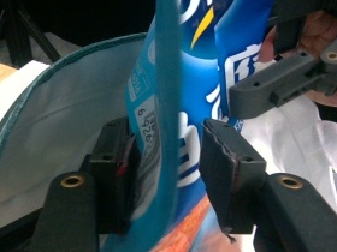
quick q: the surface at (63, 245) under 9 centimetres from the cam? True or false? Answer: True.
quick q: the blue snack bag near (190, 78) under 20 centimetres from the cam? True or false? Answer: True.
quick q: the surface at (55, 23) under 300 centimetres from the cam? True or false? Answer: True.
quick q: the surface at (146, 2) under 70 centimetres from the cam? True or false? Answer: False.
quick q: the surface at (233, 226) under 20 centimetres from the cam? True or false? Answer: True.
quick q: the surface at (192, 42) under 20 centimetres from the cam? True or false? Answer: True.
